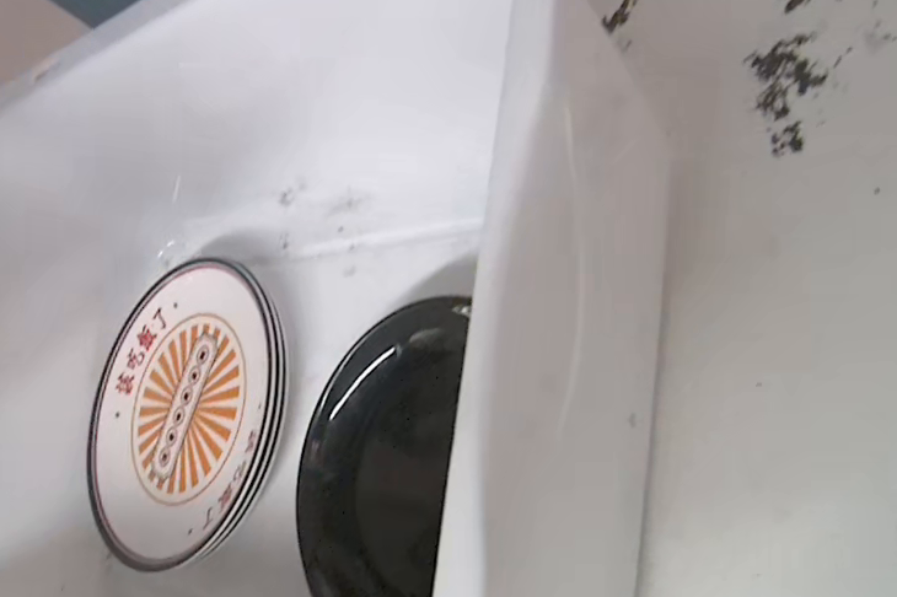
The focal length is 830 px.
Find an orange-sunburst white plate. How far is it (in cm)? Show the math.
Location: (187, 404)
Opposite edges: (165, 569), (206, 259)
Size in pixels = sqrt((206 - 165)^2 + (569 - 259)^2) = 313 px
Real size: about 17.7 cm
Distance = focal length * real size / size in pixels = 830 * 17.7 / 313 = 46.9 cm
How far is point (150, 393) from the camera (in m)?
0.541
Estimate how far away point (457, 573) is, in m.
0.198
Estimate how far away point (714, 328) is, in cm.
31.2
